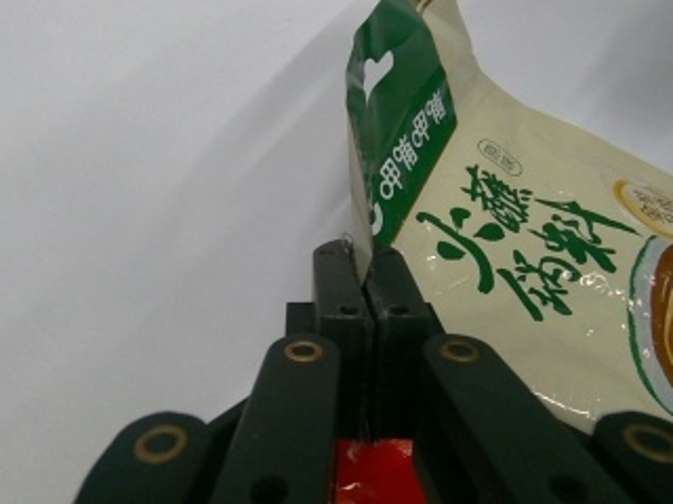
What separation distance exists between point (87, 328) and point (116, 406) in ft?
0.08

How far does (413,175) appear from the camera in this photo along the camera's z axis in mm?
128

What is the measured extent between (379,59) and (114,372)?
11.1 cm

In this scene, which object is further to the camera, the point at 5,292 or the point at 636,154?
the point at 636,154

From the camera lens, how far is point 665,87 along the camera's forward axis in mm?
186

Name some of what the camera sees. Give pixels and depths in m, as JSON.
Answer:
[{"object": "pouch", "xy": [531, 253], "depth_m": 0.137}, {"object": "desk", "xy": [68, 211], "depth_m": 0.142}]

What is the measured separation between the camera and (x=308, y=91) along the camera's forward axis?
6.67 inches

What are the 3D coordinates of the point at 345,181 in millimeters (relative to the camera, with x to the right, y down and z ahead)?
(3, -24, 156)

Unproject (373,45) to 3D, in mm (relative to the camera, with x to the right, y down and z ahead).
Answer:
(9, -50, 112)

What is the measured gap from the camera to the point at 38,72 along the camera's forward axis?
0.16 m

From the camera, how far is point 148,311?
13.3 centimetres

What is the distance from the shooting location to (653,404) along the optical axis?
0.363 feet

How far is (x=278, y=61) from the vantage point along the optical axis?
174 mm

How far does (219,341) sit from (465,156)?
0.10 meters

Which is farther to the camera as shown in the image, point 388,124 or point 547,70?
point 547,70

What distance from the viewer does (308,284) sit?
5.56 inches

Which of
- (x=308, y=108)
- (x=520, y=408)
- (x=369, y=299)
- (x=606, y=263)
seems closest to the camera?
(x=520, y=408)

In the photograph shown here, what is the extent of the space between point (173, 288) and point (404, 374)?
0.274 ft
